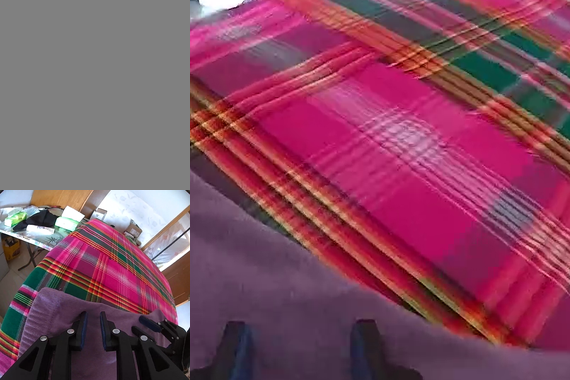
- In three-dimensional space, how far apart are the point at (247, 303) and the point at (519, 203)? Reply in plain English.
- Approximately 0.132 m.
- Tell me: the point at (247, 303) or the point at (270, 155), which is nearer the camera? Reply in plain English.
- It looks like the point at (247, 303) is nearer.
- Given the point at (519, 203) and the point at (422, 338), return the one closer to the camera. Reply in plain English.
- Going with the point at (422, 338).
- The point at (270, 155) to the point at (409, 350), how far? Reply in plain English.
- Straight line: 0.109 m.
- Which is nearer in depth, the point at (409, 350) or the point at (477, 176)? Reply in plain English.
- Pretty sure it's the point at (409, 350).
